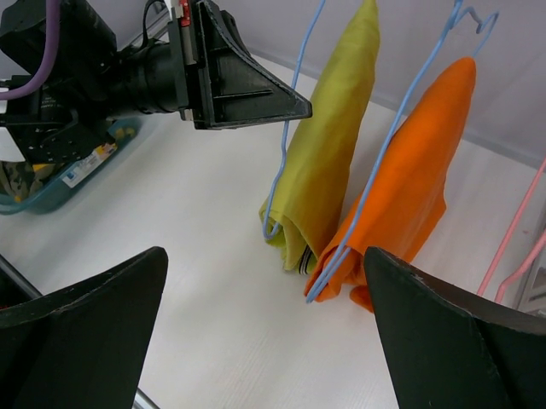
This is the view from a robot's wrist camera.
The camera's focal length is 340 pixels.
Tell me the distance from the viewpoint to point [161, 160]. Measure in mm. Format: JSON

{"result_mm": 717}

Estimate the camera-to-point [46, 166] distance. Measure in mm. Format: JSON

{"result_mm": 616}

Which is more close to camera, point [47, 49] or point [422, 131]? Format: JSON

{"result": "point [47, 49]"}

